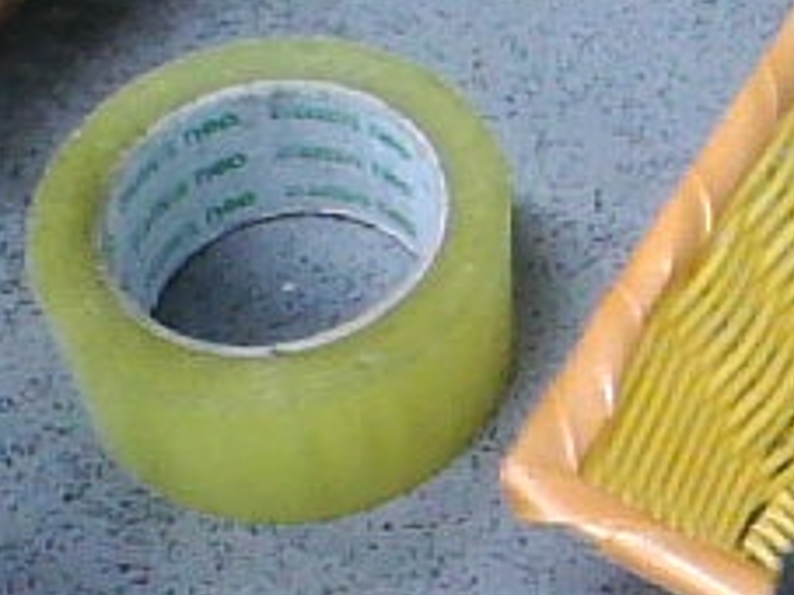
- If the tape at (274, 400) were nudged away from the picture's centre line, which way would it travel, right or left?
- Left.
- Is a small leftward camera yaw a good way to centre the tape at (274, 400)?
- Yes.
